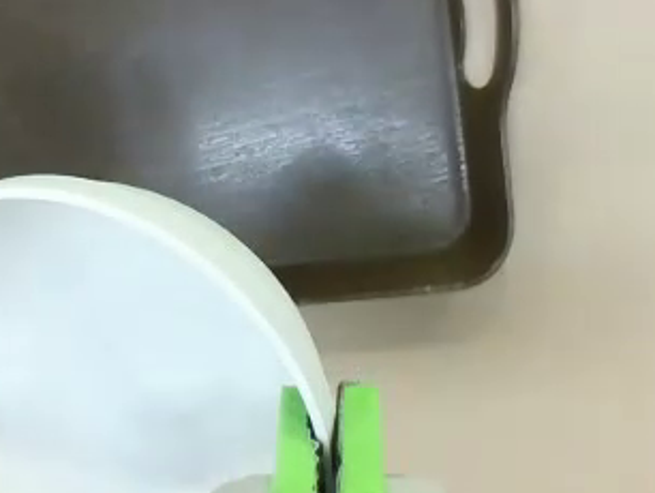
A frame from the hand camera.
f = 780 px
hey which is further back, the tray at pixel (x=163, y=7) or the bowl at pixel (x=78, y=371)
The tray is further away.
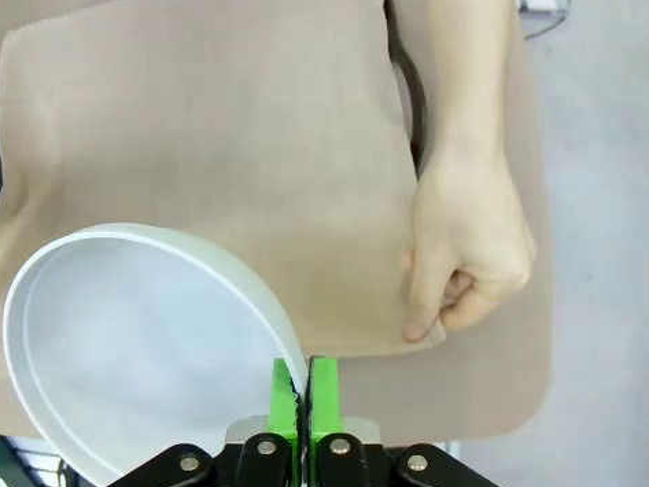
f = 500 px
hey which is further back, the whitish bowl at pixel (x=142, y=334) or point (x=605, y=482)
Point (x=605, y=482) is further away.
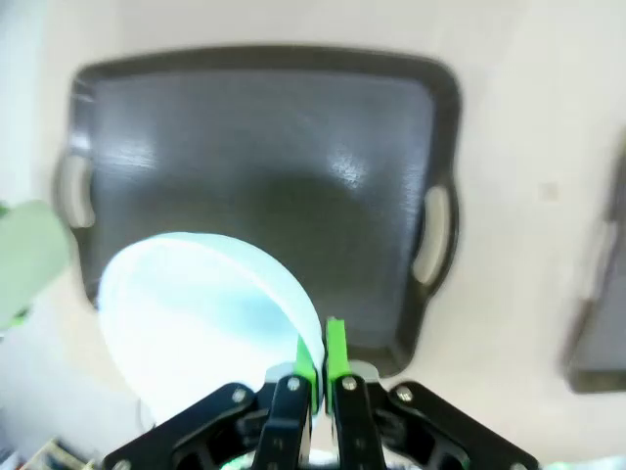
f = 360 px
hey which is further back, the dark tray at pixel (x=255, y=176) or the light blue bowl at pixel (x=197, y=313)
The dark tray is further away.
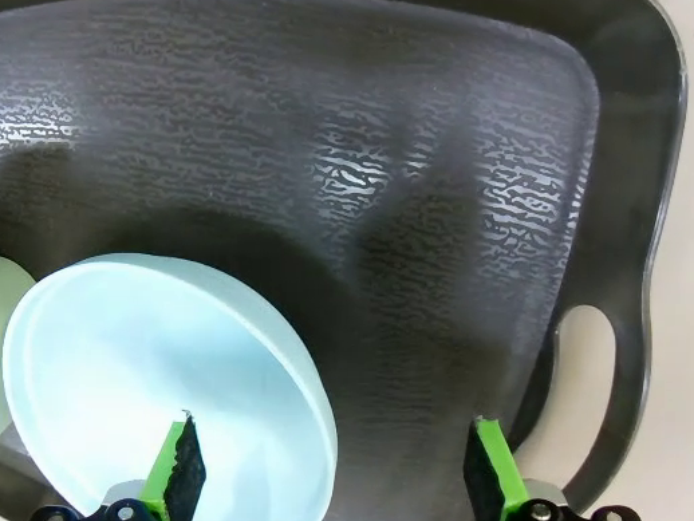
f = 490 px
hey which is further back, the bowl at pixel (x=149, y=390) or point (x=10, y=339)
The bowl at pixel (x=149, y=390) is further away.
